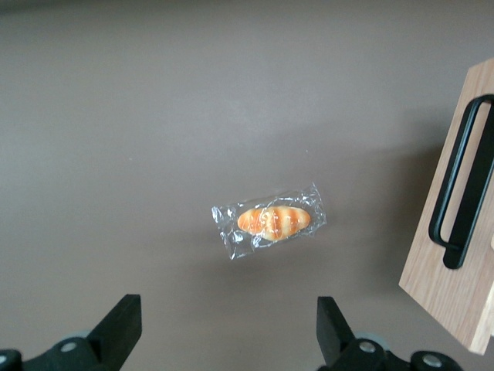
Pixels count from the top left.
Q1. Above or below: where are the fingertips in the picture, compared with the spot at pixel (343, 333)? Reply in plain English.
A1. The fingertips appear above the spot at pixel (343, 333) in the picture.

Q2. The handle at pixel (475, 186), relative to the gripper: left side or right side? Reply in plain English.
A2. Measured against the claw, the handle at pixel (475, 186) lies right.

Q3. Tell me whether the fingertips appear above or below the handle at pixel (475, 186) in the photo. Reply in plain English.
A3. The fingertips appear below the handle at pixel (475, 186) in the photo.

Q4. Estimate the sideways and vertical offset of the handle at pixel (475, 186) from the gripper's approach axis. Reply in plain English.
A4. Aligning the claw with the handle at pixel (475, 186) in the gripper's own frame takes 244 millimetres to the right and 32 millimetres up.

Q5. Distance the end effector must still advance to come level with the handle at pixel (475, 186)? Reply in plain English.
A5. Depth-wise, along the approach, the handle at pixel (475, 186) lies in front of the fingers by 146 millimetres.

